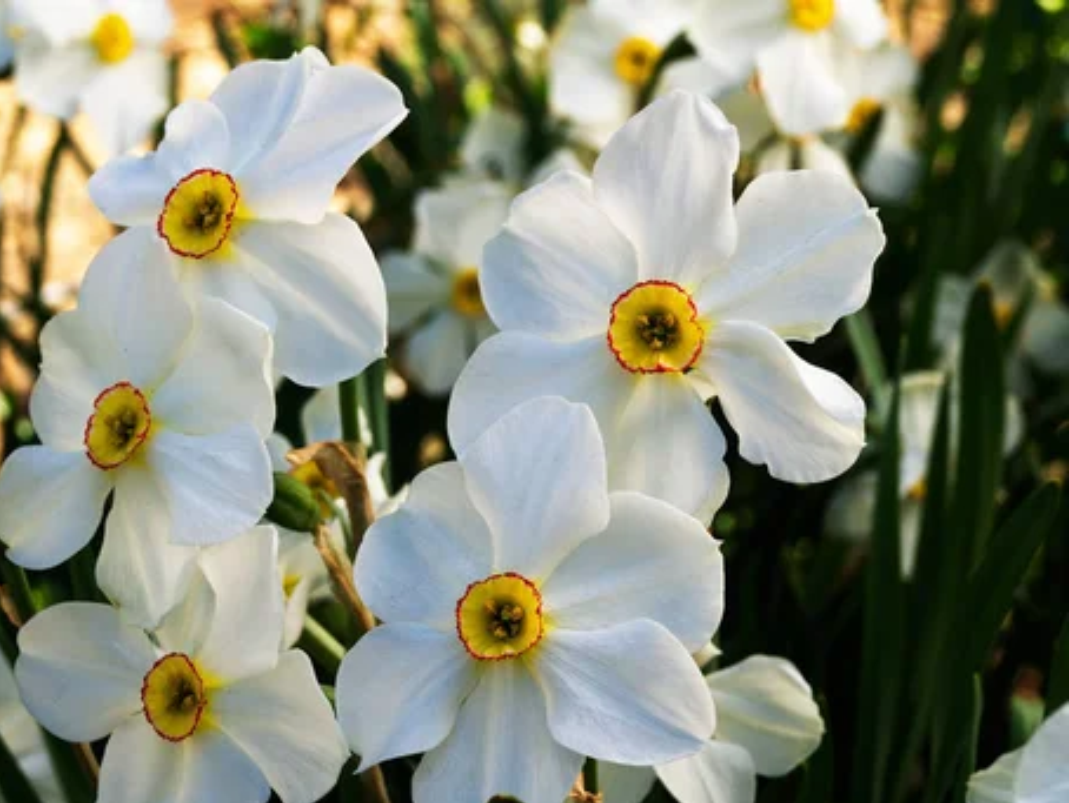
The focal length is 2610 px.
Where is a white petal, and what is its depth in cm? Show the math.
Position in the image: (672, 187)
Endpoints: (667, 95), (676, 281)
Apparent size = √((676 - 667)² + (281 - 95)²) = 186 px
Actual size ≈ 2.9 cm
Distance = focal length · actual size / apparent size = 2610 · 2.9 / 186 = 40.7 cm
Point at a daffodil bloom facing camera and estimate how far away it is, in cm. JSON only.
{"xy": [530, 625], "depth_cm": 40.3}
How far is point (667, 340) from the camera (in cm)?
41.3
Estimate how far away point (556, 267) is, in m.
0.413
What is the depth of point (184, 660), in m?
0.436
